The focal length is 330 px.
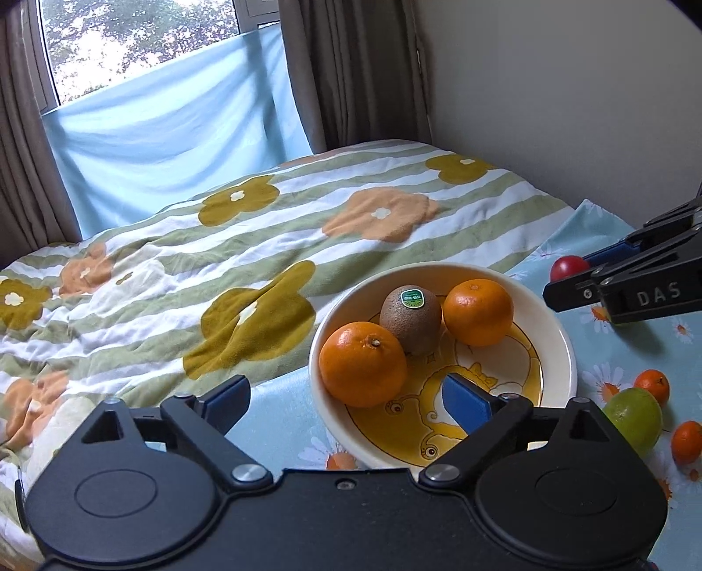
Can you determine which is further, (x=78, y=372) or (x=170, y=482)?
(x=78, y=372)

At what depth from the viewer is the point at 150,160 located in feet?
3.665

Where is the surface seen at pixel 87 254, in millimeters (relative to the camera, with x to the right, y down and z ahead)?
(-920, -179, 882)

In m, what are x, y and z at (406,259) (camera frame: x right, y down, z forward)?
(0.120, -0.091, 0.647)

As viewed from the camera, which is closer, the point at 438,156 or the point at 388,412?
the point at 388,412

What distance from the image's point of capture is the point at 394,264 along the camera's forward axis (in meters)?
0.644

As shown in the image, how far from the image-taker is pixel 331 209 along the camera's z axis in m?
0.835

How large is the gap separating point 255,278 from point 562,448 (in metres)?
0.673

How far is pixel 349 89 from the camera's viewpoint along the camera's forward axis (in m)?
1.153

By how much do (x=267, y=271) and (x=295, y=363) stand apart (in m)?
0.267

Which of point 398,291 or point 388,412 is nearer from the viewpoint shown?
point 388,412

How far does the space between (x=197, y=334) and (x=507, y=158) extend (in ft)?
3.702

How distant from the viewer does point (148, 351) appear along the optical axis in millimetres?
573

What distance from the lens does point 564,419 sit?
3.03 inches

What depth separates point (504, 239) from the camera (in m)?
0.631

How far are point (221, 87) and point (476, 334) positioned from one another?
4.598ft

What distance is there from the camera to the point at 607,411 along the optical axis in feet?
0.537

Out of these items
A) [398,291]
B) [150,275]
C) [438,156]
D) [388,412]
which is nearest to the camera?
[388,412]

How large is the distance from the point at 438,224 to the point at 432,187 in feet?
0.663

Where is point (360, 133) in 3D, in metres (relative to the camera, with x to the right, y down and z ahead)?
(0.064, -0.758, 1.315)

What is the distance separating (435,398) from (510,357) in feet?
0.238

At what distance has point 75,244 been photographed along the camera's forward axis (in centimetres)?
98.3

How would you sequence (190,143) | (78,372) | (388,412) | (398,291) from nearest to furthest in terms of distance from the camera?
(388,412)
(398,291)
(78,372)
(190,143)
